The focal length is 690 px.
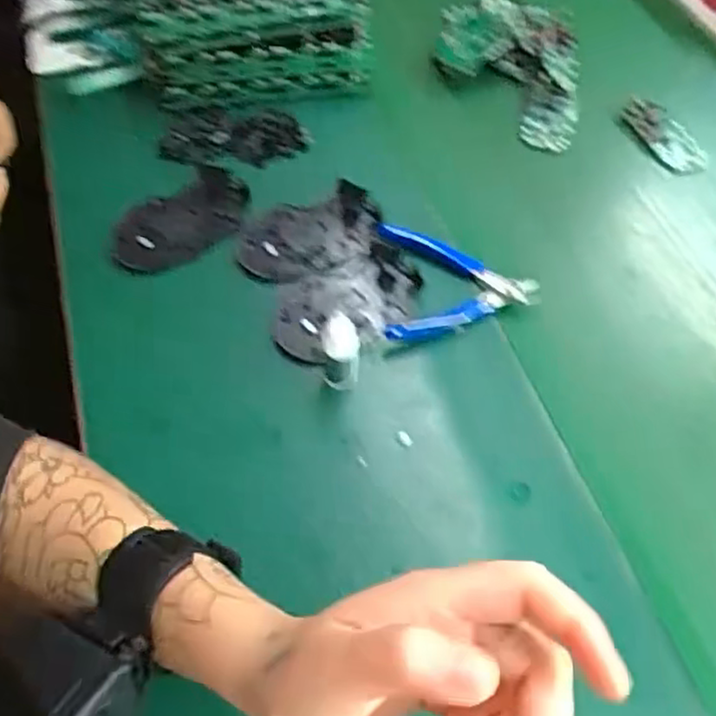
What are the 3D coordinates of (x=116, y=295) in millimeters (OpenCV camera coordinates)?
(-180, -47, 516)

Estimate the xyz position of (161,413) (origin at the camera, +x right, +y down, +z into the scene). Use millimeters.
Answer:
(-130, 37, 460)

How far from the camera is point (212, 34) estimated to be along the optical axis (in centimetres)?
60.6

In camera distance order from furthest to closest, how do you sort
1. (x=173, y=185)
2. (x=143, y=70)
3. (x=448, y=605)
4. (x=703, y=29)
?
(x=703, y=29), (x=143, y=70), (x=173, y=185), (x=448, y=605)

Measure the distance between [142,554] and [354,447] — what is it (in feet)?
0.564

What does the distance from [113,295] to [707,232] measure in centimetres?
49.0

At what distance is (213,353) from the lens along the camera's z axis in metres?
0.489

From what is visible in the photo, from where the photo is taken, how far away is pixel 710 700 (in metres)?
0.398

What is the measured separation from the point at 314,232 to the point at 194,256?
0.096m

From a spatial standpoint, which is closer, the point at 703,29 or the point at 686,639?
the point at 686,639

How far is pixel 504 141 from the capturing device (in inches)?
25.33

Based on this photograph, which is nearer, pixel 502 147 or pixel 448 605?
pixel 448 605

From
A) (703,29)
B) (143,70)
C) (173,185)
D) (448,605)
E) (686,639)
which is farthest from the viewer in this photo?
(703,29)

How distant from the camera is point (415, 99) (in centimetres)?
66.4

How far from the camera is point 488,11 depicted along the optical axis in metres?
0.726

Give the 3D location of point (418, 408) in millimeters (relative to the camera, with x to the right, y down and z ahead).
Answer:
(41, 35, 476)

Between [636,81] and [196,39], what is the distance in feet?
1.517

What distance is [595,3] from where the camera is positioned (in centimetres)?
81.4

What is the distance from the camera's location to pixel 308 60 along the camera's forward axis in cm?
64.0

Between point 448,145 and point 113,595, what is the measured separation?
0.477 meters

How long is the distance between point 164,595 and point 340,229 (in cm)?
33.7

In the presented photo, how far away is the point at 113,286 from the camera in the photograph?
1.709 feet

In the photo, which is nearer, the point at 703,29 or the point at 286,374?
the point at 286,374
